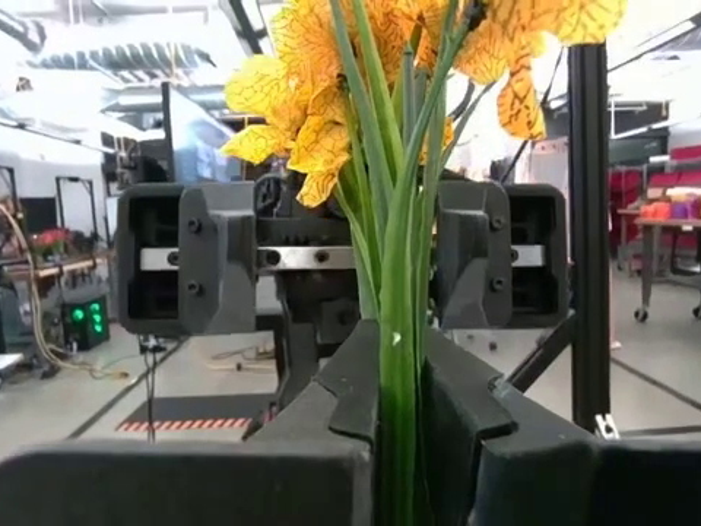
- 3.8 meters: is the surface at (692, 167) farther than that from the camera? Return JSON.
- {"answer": true}
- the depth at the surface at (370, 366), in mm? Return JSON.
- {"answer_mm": 81}
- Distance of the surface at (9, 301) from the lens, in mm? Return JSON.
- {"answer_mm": 4404}
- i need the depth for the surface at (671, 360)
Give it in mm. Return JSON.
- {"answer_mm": 3536}
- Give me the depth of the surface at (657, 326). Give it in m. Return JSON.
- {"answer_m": 4.411}
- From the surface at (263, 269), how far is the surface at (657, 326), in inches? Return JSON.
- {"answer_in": 203.5}
